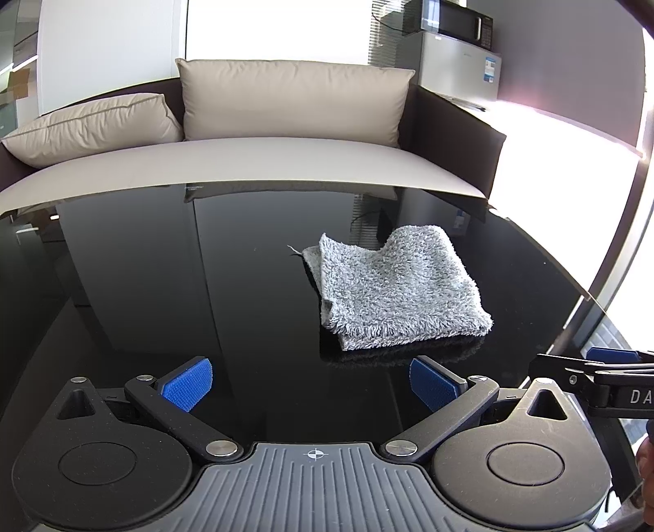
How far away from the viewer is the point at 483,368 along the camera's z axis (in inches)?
8.69

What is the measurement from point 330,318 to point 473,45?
1.664 m

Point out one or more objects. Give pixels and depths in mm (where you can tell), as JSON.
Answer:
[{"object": "glossy black table", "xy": [204, 286], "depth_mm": 290}, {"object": "beige sofa", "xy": [254, 160], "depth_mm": 762}, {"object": "microwave", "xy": [457, 24]}, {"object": "fluffy grey towel", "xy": [392, 286], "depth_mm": 265}]

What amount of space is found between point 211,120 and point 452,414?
1.285 metres

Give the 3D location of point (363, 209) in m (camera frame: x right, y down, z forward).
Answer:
(0.074, -0.118, 0.455)

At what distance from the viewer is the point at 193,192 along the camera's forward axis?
49.3 cm

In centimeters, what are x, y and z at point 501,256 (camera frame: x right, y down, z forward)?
(26.5, -4.4, 37.7)

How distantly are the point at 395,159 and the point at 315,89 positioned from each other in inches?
17.58

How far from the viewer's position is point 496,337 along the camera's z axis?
0.250 meters

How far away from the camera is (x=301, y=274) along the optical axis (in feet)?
1.021

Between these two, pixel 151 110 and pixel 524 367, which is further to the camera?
pixel 151 110

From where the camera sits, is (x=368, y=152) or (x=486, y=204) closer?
(x=486, y=204)

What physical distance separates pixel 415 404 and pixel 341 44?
1574 mm

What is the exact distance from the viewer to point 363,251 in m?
0.324

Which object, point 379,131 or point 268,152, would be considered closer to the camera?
point 268,152

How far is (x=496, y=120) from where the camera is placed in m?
1.240

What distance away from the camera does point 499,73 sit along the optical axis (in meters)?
1.085

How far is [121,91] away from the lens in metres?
0.987
